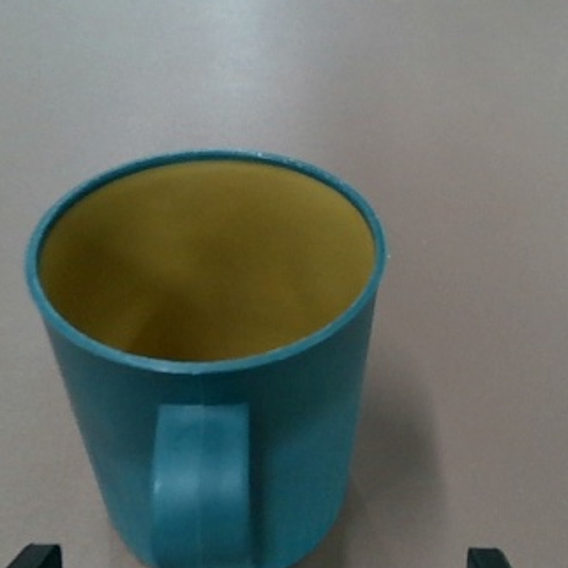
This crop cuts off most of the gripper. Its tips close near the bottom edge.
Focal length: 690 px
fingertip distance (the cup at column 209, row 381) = 2.4 in
